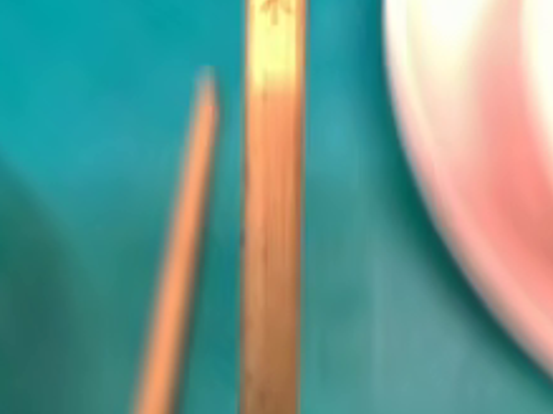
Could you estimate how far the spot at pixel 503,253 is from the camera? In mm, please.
166mm
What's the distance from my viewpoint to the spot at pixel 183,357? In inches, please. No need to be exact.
7in
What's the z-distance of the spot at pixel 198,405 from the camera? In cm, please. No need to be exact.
18cm
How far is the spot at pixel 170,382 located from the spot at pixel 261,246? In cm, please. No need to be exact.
9cm
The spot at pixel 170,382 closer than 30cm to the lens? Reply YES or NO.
YES
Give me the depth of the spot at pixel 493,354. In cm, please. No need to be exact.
18cm
